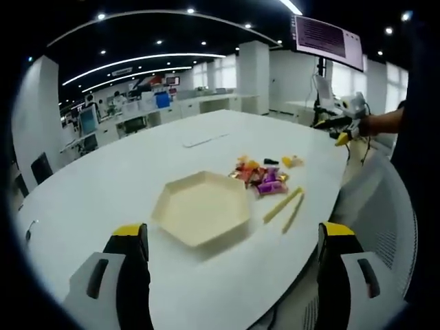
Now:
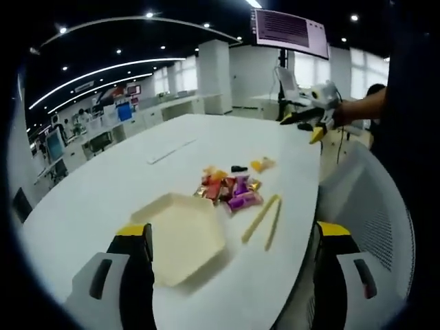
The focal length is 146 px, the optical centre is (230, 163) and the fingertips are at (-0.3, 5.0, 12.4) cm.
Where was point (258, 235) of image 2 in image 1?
[279, 218]
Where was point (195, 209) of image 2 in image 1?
[225, 187]
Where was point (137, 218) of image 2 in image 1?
[171, 188]
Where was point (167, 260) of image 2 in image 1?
[189, 226]
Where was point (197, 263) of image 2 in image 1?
[217, 232]
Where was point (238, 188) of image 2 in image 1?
[268, 176]
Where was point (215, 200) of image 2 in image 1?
[246, 183]
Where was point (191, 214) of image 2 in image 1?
[221, 191]
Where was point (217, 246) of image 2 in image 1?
[240, 220]
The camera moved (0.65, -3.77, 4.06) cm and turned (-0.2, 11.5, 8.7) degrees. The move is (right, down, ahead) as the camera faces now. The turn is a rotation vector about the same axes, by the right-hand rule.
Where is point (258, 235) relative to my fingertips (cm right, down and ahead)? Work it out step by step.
In image 1: (279, 218)
Lens distortion: too large to triangulate
Depth ~ 25.9 cm
Right of the camera ~ 5.7 cm
Down from the camera ~ 14.1 cm
Offset = (right, down, depth) - fingertips = (5.7, 14.1, 25.9) - (-0.3, 5.0, 12.4) = (6.0, 9.1, 13.5) cm
Between the fingers? no
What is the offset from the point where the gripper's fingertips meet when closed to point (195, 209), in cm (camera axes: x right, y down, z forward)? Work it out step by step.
In image 1: (225, 187)
Lens distortion: too large to triangulate
Depth ~ 31.3 cm
Right of the camera ~ -7.9 cm
Down from the camera ~ 10.4 cm
Offset = (right, down, depth) - fingertips = (-7.9, 10.4, 31.3) - (-0.3, 5.0, 12.4) = (-7.6, 5.4, 18.9) cm
Between the fingers? no
